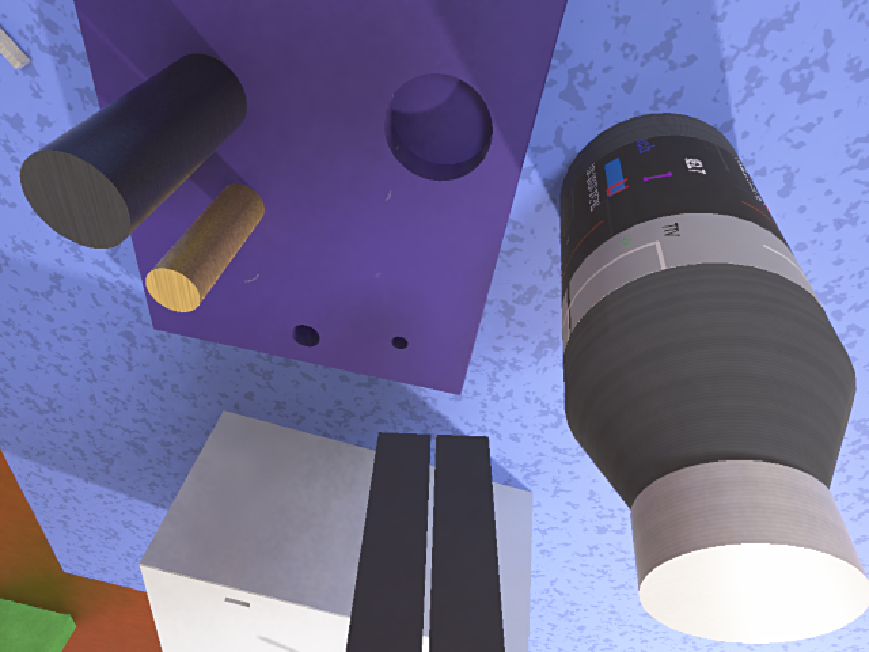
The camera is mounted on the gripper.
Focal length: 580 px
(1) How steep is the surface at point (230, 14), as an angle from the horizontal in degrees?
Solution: 0 deg.
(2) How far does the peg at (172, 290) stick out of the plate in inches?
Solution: 1.7 in.
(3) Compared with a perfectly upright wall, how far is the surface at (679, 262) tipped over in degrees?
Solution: 2 deg.
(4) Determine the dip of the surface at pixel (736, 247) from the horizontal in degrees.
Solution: 90 deg.
